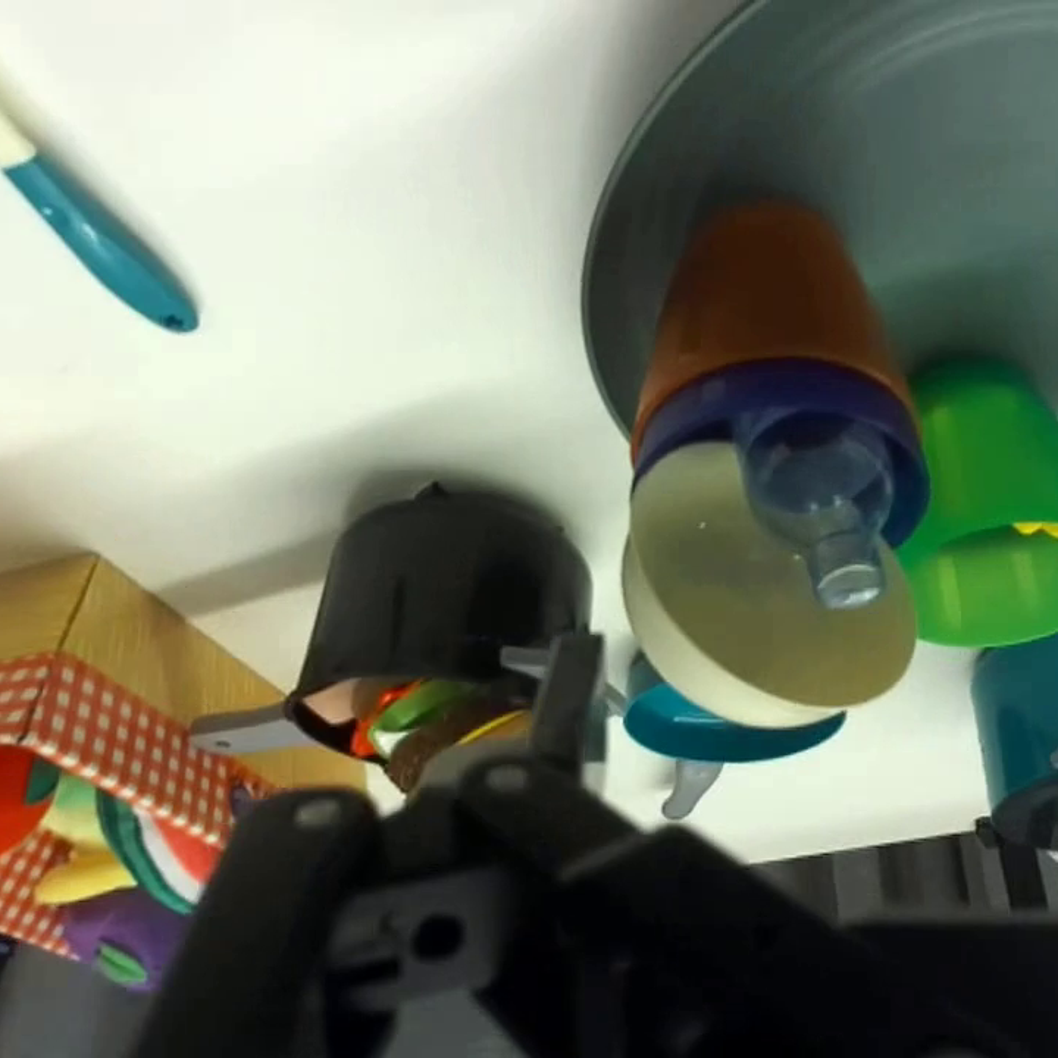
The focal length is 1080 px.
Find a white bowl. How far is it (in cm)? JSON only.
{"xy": [709, 603], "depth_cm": 25.0}
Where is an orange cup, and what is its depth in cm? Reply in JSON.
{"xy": [767, 296], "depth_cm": 28.3}
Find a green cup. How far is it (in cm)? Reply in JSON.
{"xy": [1010, 470], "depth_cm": 33.8}
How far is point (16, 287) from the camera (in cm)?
34.8
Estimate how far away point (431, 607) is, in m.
0.396
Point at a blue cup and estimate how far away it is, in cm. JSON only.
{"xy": [728, 407], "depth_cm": 25.6}
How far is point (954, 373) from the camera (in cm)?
37.2
